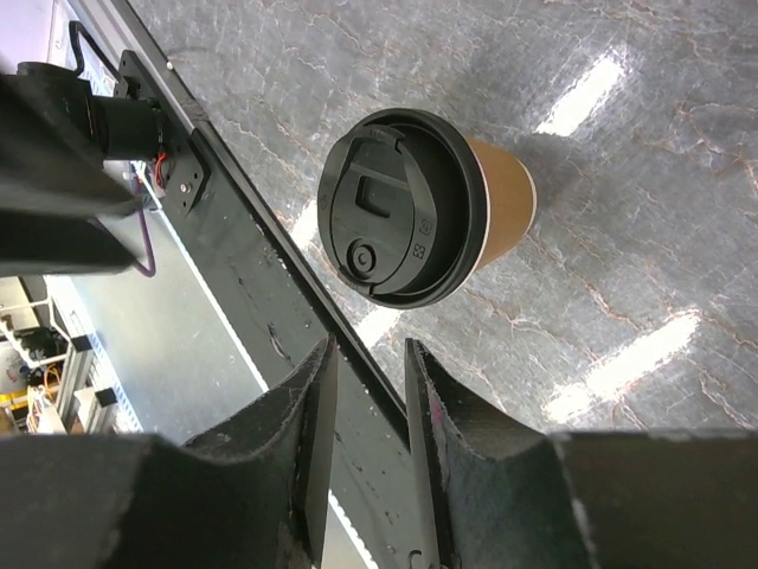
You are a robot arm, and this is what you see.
Input: Relative to the gripper, is the lid on the left? Return a boolean.
Output: False
Input: At what distance from the camera does the lid appear (cm)? Tell me briefly.
Output: It's about 18.7 centimetres away.
Input: In image terms, is the tan cup at pixel column 512, row 192 left of the end effector? Return a boolean.
Output: False
Input: In gripper-forward terms, how far away is the tan cup at pixel column 512, row 192 from the tips (cm)? Tell me briefly.
Output: The tan cup at pixel column 512, row 192 is 9.7 centimetres ahead.
